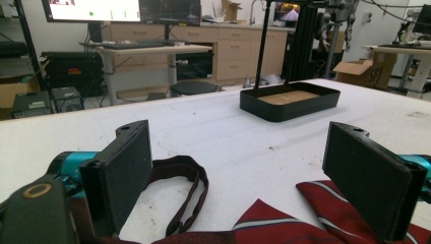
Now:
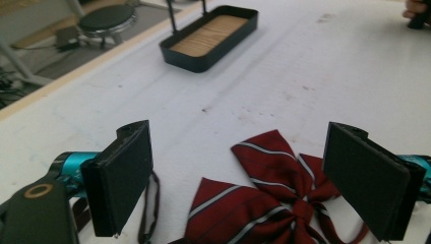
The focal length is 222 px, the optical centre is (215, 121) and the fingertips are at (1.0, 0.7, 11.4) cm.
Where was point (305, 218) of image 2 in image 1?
out of view
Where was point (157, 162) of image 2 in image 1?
[211, 173]
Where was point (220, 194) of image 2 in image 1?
[274, 220]
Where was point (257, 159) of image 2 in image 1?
[331, 201]
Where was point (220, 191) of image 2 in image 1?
[275, 218]
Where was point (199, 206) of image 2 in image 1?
[247, 223]
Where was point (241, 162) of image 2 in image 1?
[309, 199]
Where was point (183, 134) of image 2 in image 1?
[244, 160]
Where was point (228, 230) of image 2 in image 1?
out of view
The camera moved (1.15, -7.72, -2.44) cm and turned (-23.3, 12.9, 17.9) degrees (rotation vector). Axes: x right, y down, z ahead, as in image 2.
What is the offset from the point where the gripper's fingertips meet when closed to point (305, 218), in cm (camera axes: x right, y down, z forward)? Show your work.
Match in image 1: out of view, so can't triangulate
Depth ≈ 17.6 cm
Right of the camera = (x − centre x) × depth / focal length = (305 − 215) × 17.6 / 222 = 7.1 cm
Down from the camera = (y − centre y) × depth / focal length = (218 − 121) × 17.6 / 222 = 7.7 cm
Offset = (right, down, depth) − fingertips = (7.1, 7.7, 17.6) − (1.0, 0.7, 11.4) = (6.1, 7.0, 6.2) cm
Between the fingers? no
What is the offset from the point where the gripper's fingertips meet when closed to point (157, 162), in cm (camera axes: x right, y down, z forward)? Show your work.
Match in image 1: (211, 173)
Lens distortion: small
With the camera's turn undone = (211, 173) rotated by (23.3, -12.9, -17.9) degrees = (163, 89)
Shift in y = 89 − 162 = -73 px
Pixels from centre = 89 − 121 = -32 px
Depth = (focal length × move down − pixels from centre × move ahead) / shift = (222 × (-7.72) − (-32) × (-2.44)) / (-73) = (-1713.84 − 78.08) / (-73) = -1791.92 / (-73) = 24.5 cm
Right of the camera = (x − centre x) × depth / focal length = (157 − 215) × 24.5 / 222 = -6.4 cm
Down from the camera = (y − centre y) × depth / focal length = (162 − 121) × 24.5 / 222 = 4.5 cm
Offset = (right, down, depth) − fingertips = (-6.4, 4.5, 24.5) − (1.0, 0.7, 11.4) = (-7.4, 3.8, 13.1) cm
Between the fingers? no
